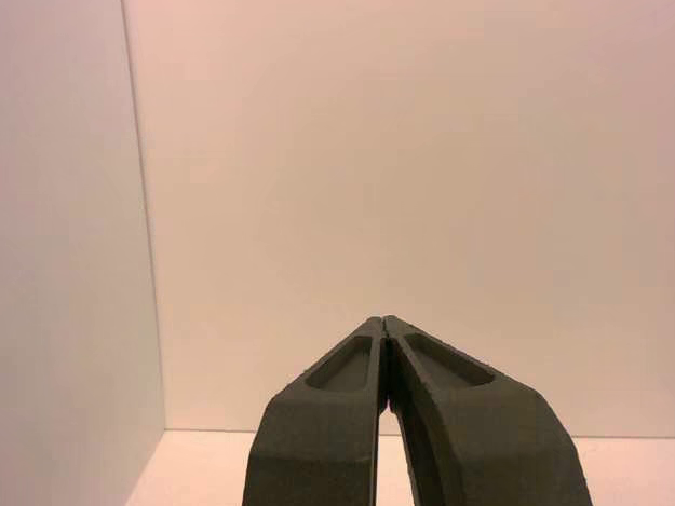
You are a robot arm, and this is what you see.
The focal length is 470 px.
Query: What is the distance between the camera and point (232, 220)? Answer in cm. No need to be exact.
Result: The camera sees point (232, 220) at a depth of 60 centimetres.
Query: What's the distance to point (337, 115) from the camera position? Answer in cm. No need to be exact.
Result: The distance between the lens and point (337, 115) is 55 centimetres.
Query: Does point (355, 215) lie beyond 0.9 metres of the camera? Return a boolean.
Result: false
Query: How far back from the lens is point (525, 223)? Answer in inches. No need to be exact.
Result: The camera sees point (525, 223) at a depth of 22 inches.
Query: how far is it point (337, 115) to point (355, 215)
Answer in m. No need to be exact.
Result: The estimated distance from point (355, 215) to point (337, 115) is 0.12 metres.
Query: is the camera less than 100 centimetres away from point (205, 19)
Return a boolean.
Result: true
